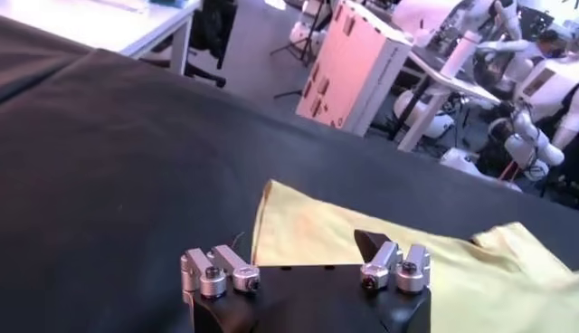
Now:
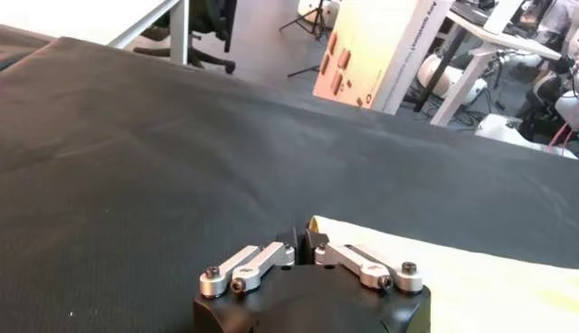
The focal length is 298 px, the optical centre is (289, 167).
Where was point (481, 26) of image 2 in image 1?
[438, 70]
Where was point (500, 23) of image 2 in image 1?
[453, 69]
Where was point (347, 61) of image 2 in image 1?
[326, 87]
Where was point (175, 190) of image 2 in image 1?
[178, 156]
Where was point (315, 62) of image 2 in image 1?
[300, 86]
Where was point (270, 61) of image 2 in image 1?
[258, 82]
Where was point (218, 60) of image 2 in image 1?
[210, 75]
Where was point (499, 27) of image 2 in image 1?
[452, 73]
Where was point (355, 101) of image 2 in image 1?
[329, 123]
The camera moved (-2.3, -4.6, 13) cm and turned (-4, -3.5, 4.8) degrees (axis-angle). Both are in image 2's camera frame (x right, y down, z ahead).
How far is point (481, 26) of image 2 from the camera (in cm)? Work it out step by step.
In image 1: (438, 70)
Lens distortion: small
Without the rotation = (438, 70) rotated by (4, 3.5, -4.8) degrees = (456, 29)
Parallax in x = 456 - 481 = -25 px
Pixels from centre = 456 - 289 = 167 px
Depth = (focal length * move right - pixels from centre * move ahead) / parallax = (298 * (-2.3) - 167 * 13) / (-25) = (-685.4 - 2171) / (-25) = -2856.4 / (-25) = 114.3 cm
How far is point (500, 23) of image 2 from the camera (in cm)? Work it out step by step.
In image 1: (453, 69)
Lens distortion: small
Without the rotation = (453, 69) rotated by (4, 3.5, -4.8) degrees = (472, 26)
Parallax in x = 472 - 500 = -28 px
Pixels from centre = 472 - 289 = 183 px
Depth = (focal length * move right - pixels from centre * move ahead) / parallax = (298 * (-2.3) - 183 * 13) / (-28) = (-685.4 - 2379) / (-28) = -3064.4 / (-28) = 109.4 cm
